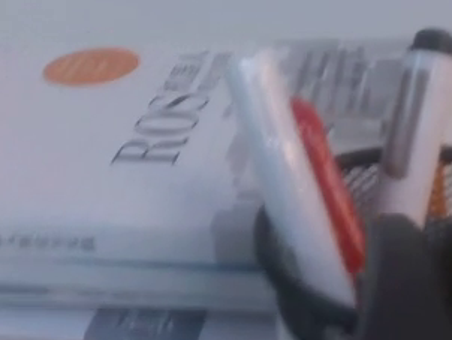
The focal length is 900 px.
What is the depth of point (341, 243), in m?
0.244
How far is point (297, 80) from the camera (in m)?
0.439
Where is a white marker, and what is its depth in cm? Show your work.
Pixel: (295, 205)
Edge pixels: (246, 58), (325, 295)
Size in the image = sqrt((325 - 246)^2 + (295 - 58)^2) = 250 px
Physical size ≈ 6.5 cm
Distance from the camera = focal length * physical size / size in the image = 900 * 6.5 / 250 = 23.4 cm
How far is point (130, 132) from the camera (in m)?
0.398
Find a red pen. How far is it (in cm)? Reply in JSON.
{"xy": [341, 208], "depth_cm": 24.7}
